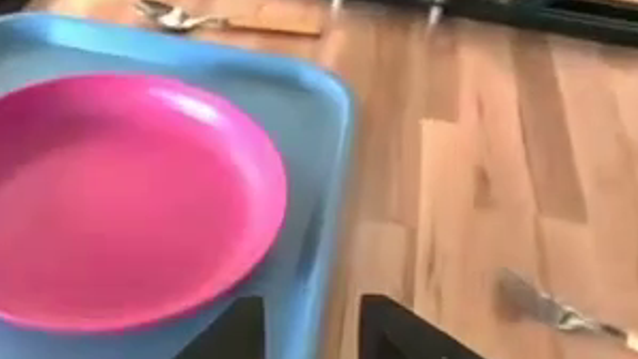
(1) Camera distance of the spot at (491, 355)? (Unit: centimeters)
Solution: Roughly 45.0 cm.
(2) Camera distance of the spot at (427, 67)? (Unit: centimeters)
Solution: Roughly 70.9 cm.
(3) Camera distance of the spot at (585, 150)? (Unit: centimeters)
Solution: Roughly 63.9 cm.
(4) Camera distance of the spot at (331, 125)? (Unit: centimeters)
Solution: Roughly 60.2 cm.
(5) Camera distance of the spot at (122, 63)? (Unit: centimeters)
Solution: Roughly 63.2 cm.
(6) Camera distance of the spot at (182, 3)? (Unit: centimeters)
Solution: Roughly 73.8 cm.
